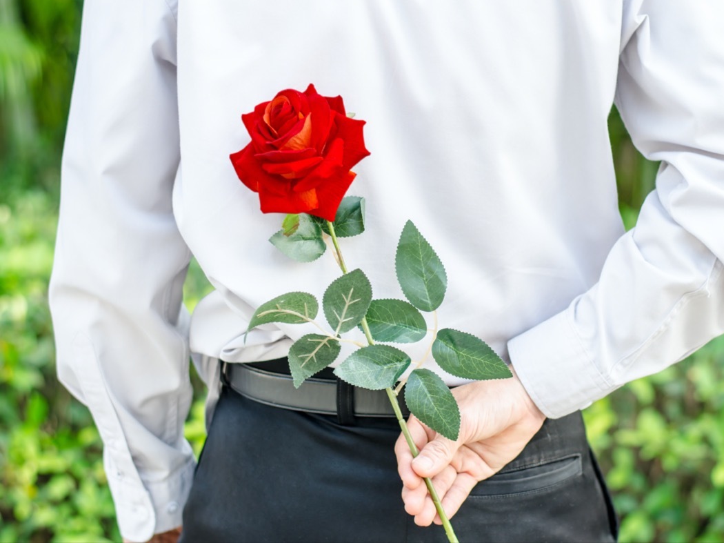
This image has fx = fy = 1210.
1. How wide is the shirt cuff seen at (x=557, y=368), for grasping purposes? I need it in millimeters.
86 millimetres
2. Quick check: width of the black leather belt? I need it in millimeters.
30 millimetres
3. Would you mind estimating how wide the red rose is? I need it in millimeters.
104 millimetres
